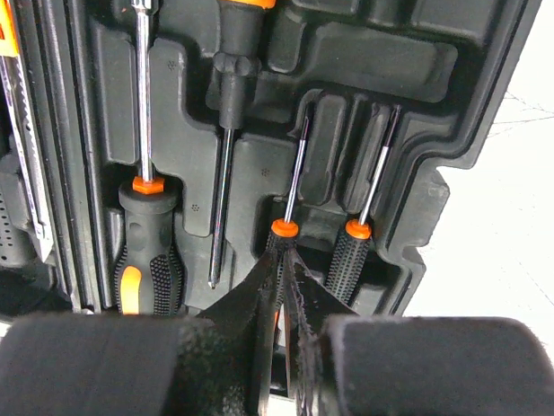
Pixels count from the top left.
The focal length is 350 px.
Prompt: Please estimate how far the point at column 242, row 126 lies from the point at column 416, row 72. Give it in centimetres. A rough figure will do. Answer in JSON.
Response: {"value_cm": 7}

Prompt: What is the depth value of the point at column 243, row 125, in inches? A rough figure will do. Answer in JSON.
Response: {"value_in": 5}

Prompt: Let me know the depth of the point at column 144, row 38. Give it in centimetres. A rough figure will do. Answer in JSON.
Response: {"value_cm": 12}

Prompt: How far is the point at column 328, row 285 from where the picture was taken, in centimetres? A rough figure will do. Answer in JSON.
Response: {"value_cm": 16}

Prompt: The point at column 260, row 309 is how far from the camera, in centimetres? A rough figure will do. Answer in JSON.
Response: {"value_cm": 8}

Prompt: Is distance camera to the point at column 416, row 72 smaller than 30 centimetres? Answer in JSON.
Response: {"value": true}

